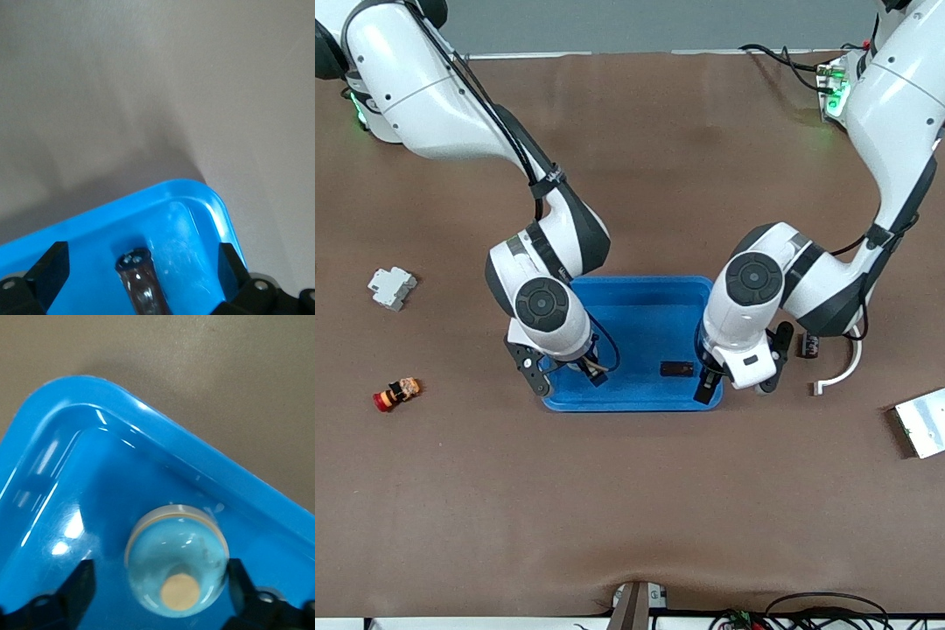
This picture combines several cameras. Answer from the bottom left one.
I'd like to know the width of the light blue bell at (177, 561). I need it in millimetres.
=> Something like 60 millimetres.
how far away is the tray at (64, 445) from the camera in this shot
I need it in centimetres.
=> Roughly 14.4 centimetres from the viewpoint.
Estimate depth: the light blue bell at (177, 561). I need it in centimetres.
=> 13.2 centimetres or so.
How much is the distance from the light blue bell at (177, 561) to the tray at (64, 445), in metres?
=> I'd say 0.090 metres.
